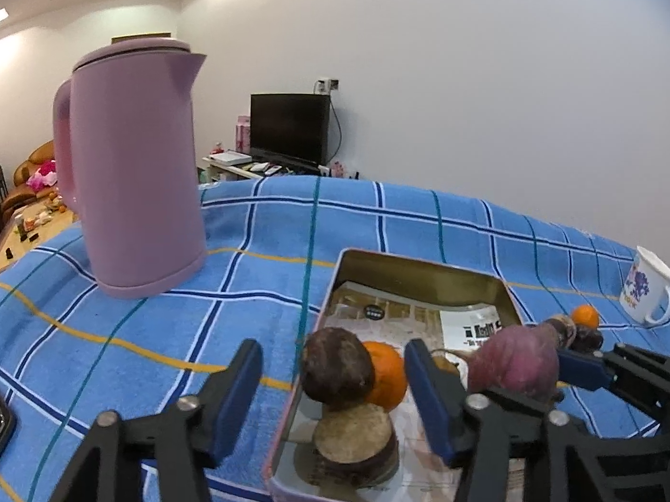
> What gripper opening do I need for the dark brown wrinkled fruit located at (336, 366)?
3.4 cm
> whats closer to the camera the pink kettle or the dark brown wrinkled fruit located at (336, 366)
The dark brown wrinkled fruit
